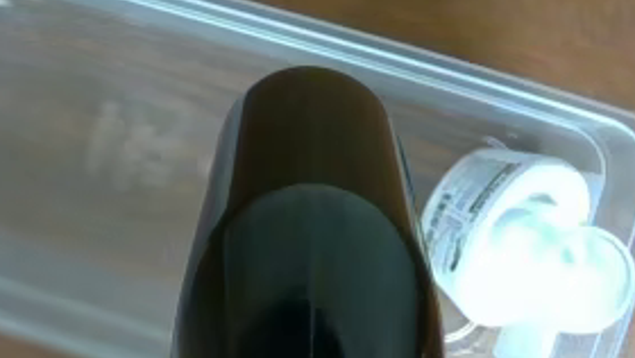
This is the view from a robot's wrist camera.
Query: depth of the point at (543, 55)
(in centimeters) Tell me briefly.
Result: The point at (543, 55) appears at a camera distance of 34.6 cm.
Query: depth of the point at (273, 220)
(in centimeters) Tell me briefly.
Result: The point at (273, 220) appears at a camera distance of 9.2 cm.
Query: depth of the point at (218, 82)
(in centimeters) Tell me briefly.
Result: The point at (218, 82) appears at a camera distance of 34.6 cm.
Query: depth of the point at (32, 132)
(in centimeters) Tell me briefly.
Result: The point at (32, 132) appears at a camera distance of 34.8 cm.
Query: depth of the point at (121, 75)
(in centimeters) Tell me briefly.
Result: The point at (121, 75) appears at a camera distance of 34.6 cm.
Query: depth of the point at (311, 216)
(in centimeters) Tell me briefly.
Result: The point at (311, 216) appears at a camera distance of 9.1 cm.
